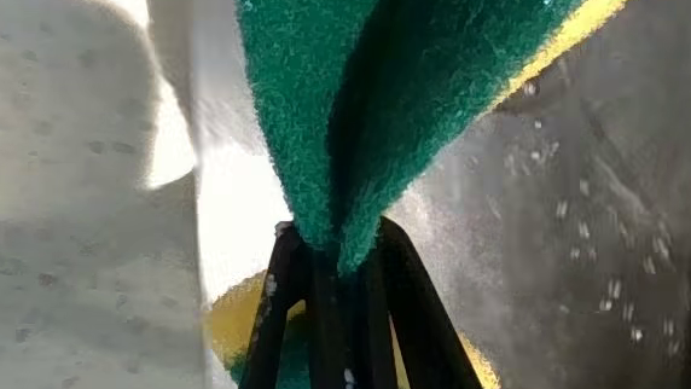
Q: Give a pixel on the sponge, and its distance along the optical axis in mm.
A: (398, 33), 103 mm
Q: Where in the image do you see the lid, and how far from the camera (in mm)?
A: I don't see the lid anywhere in the frame.
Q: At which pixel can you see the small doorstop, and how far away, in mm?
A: This photo doesn't show any small doorstop.
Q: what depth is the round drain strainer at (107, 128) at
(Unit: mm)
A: No round drain strainer in view, so I can't say.
Q: how far away is the spot at (689, 337) from the camera in this shot
(Unit: mm)
A: 495 mm
